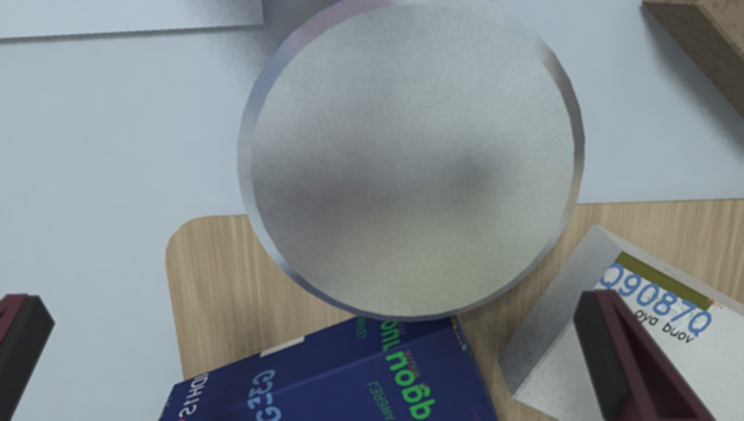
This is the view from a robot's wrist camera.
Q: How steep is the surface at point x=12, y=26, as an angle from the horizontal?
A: about 0 degrees
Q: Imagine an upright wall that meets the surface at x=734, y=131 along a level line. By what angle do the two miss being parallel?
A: about 90 degrees
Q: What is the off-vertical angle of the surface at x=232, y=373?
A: about 0 degrees
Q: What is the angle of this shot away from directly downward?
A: about 20 degrees
